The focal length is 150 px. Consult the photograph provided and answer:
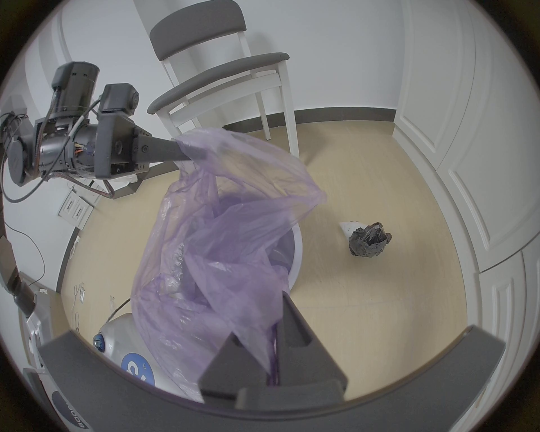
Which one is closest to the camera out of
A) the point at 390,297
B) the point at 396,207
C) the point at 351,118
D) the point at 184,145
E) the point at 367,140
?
the point at 184,145

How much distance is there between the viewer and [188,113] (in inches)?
11.80

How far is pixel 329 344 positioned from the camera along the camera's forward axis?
27.7 centimetres

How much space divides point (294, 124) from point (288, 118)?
0.098 ft

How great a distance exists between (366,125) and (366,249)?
0.90 m

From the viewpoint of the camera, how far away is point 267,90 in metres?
0.69

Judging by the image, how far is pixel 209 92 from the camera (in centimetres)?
27.9

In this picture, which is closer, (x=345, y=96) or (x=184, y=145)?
(x=184, y=145)

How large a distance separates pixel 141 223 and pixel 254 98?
1015 mm

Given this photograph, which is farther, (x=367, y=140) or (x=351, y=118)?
(x=351, y=118)

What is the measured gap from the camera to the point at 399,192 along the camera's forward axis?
0.45 metres

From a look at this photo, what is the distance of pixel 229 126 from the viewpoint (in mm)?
896

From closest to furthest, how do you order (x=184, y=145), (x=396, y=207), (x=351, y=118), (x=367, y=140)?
(x=184, y=145)
(x=396, y=207)
(x=367, y=140)
(x=351, y=118)

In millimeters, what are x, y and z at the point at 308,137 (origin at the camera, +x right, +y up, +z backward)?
(221, 447, -747)

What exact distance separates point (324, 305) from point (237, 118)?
108.9 centimetres

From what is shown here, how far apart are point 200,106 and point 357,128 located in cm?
86.0

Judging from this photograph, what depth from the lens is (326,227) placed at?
451 mm

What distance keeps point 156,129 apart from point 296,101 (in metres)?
0.84

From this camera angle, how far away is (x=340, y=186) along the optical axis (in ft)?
1.72

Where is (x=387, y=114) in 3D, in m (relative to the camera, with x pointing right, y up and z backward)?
(0.784, 0.677, -0.673)

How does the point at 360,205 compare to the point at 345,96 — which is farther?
the point at 345,96

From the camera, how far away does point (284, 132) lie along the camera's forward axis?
82.9 cm

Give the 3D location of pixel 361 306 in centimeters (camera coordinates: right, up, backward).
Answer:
(24.1, -23.9, -30.7)
